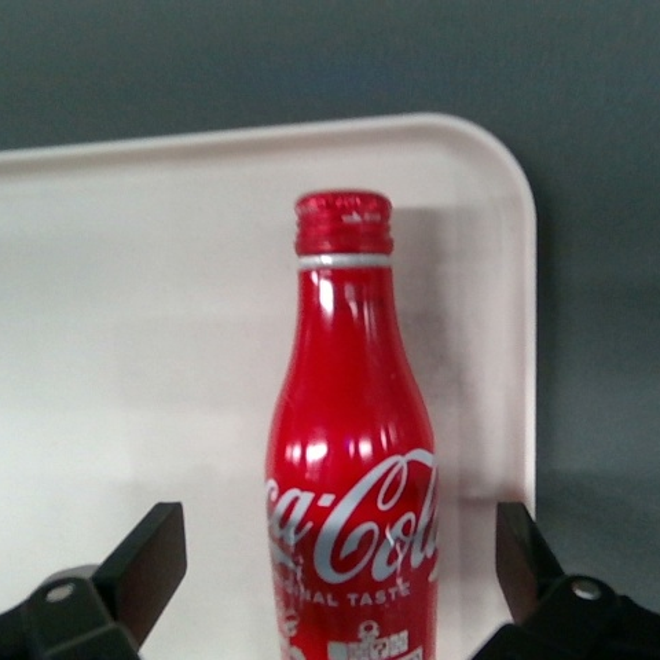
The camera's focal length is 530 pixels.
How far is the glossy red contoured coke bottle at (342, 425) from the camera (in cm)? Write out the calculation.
Actual span ≈ 4.7 cm
Endpoints: (272, 425), (429, 425)
Span in the image = 429 − 272 = 157 px
Distance = focal length × actual span ÷ span in the image = 530 × 4.7 ÷ 157 = 15.9 cm
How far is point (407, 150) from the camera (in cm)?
18.7
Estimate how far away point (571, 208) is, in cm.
18.0
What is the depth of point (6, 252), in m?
0.220
